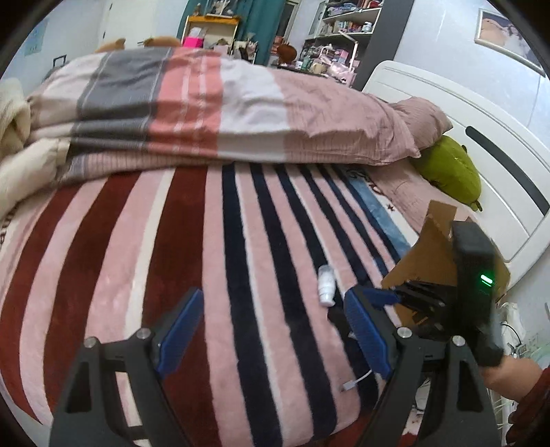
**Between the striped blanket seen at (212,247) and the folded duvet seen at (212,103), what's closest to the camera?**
the striped blanket

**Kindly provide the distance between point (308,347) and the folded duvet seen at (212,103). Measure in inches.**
19.7 inches

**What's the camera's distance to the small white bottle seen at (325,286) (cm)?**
28.7 centimeters

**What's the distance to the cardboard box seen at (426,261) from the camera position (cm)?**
24.2 centimeters

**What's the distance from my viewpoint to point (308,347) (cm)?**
23.1 centimeters

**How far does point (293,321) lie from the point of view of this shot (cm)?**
25.2 centimeters

